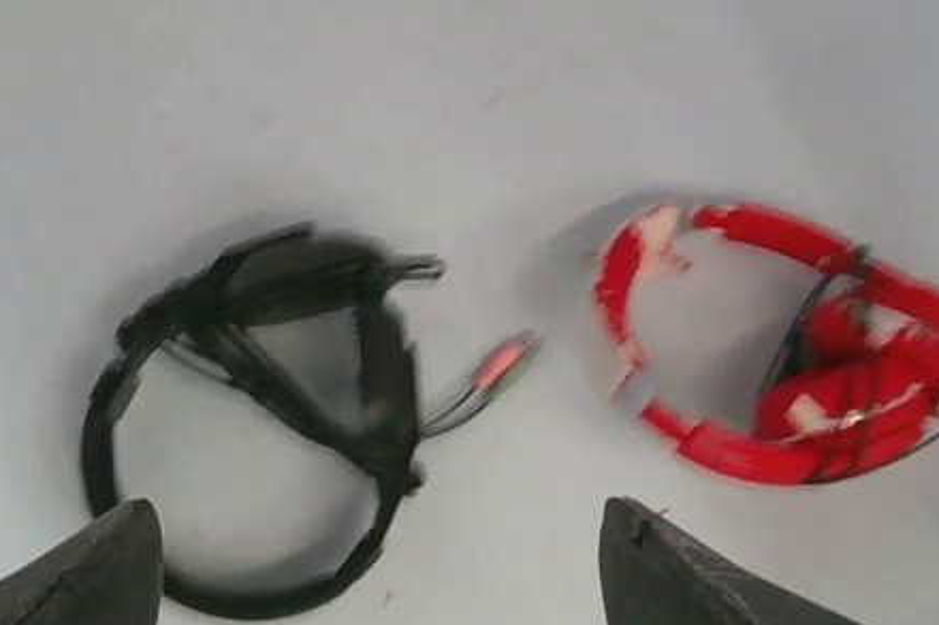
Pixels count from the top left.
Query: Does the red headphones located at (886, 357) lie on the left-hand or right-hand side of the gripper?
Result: Right.
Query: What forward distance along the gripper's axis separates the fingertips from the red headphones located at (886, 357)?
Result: 0.213 m.
